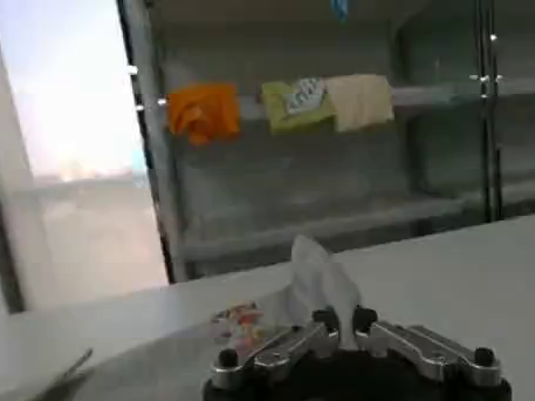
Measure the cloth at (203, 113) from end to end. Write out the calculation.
True span: about 18.3 cm
Edge pixels: (167, 117), (238, 111)
Span in pixels = sqrt((238 - 167)^2 + (117 - 111)^2) = 71 px
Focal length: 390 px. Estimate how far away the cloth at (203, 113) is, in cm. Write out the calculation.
Distance = focal length * true span / span in pixels = 390 * 18.3 / 71 = 100.5 cm
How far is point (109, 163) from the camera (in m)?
1.516
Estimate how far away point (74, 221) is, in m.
1.520
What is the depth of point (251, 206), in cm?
145.2
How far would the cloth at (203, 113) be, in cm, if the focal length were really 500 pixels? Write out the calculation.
Distance = focal length * true span / span in pixels = 500 * 18.3 / 71 = 128.9 cm
